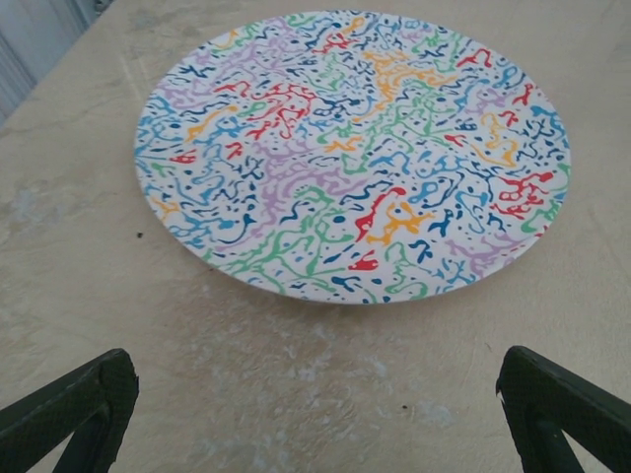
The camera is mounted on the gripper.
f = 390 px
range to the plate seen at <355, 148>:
22.7 centimeters.
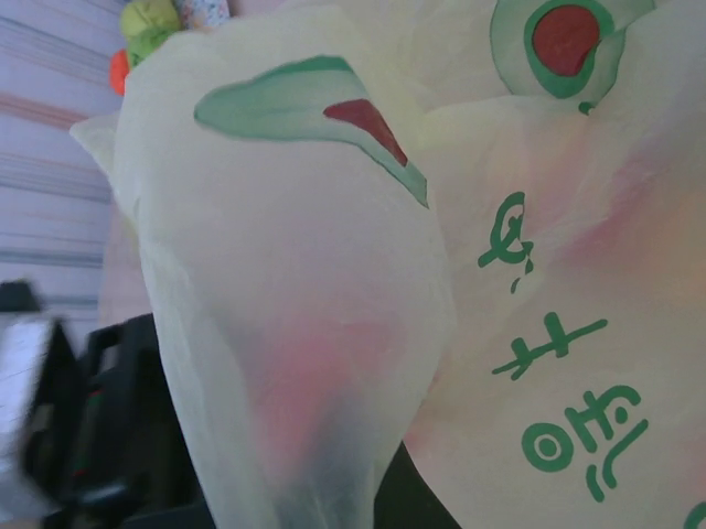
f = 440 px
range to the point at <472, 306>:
23.9 centimeters.
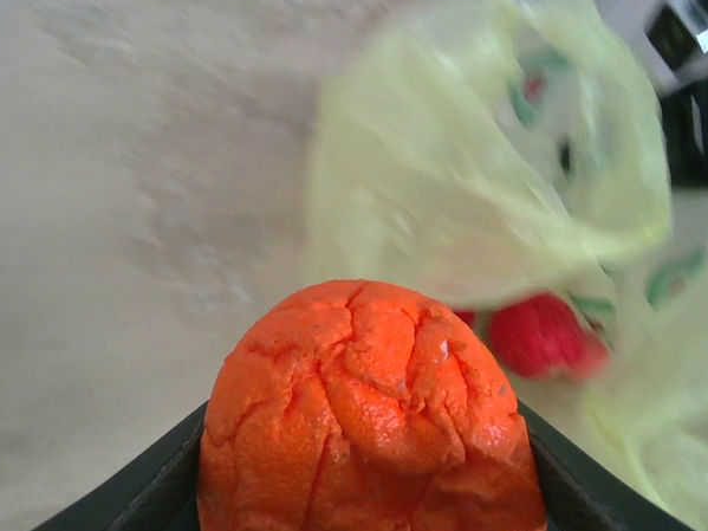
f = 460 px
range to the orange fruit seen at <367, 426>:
6.9 centimeters.
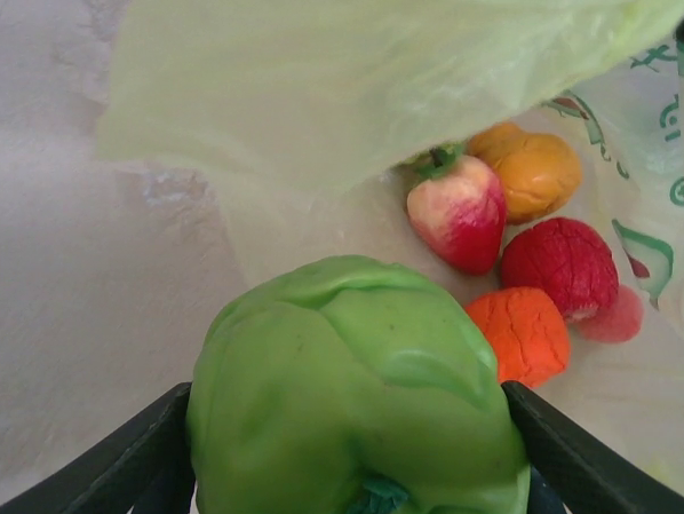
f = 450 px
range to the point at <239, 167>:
23.9 centimeters.
